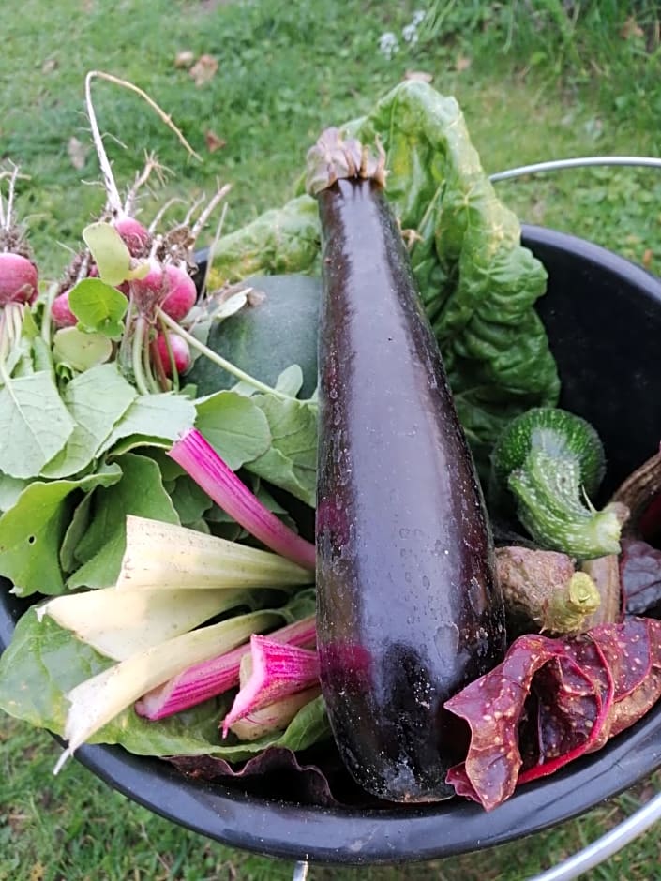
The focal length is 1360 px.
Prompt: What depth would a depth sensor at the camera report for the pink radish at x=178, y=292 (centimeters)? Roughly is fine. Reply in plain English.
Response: The camera is 59 centimeters from the pink radish at x=178, y=292.

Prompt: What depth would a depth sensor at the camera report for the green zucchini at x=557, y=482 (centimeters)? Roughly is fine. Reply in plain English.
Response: The camera is 58 centimeters from the green zucchini at x=557, y=482.

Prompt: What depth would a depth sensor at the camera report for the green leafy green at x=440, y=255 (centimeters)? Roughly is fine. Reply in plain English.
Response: The camera is 65 centimeters from the green leafy green at x=440, y=255.

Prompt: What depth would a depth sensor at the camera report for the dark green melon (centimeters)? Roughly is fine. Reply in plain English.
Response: The camera is 62 centimeters from the dark green melon.

